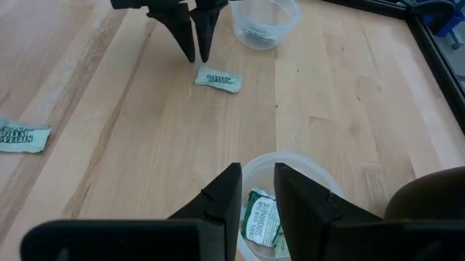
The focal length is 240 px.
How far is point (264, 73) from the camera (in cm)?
34.6
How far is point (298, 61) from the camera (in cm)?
37.4
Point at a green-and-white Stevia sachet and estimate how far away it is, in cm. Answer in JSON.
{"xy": [260, 223], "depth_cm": 22.4}
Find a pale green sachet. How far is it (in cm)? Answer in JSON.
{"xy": [23, 137], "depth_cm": 23.3}
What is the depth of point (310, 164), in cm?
21.9
